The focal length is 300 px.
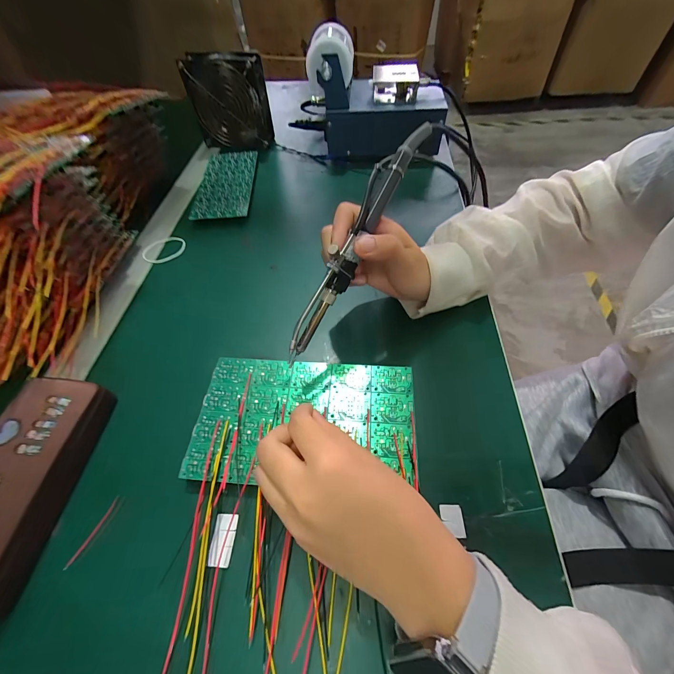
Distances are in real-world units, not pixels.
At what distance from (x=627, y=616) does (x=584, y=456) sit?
11.8 centimetres

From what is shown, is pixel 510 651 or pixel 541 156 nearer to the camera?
pixel 510 651

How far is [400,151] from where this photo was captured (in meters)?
0.229

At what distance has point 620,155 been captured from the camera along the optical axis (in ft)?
0.895

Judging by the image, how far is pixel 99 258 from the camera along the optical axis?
339 mm

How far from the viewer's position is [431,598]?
0.477 feet

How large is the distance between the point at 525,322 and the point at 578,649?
1.154 metres

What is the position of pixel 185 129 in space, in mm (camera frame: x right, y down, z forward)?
(-270, -369, 535)

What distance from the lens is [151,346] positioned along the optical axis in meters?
0.324

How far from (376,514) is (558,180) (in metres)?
0.358

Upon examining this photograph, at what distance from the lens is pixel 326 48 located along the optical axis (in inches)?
15.02

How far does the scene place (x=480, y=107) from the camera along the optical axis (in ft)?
5.471

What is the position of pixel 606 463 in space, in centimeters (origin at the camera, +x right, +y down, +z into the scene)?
(25.3, 11.9, 28.2)

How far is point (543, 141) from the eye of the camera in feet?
5.361

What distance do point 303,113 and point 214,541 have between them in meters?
0.634

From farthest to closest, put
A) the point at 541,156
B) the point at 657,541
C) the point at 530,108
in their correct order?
the point at 530,108 → the point at 541,156 → the point at 657,541

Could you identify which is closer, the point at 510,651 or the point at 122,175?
the point at 510,651

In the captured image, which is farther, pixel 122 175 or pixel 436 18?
pixel 436 18

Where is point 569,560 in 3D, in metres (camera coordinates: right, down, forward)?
(0.197, 0.189, 0.254)

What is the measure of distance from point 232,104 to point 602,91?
2554 mm

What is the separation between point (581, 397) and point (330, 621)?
0.329 m

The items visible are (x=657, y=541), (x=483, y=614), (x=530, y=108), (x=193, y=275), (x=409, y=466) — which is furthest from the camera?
(x=530, y=108)

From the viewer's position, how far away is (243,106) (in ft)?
1.543
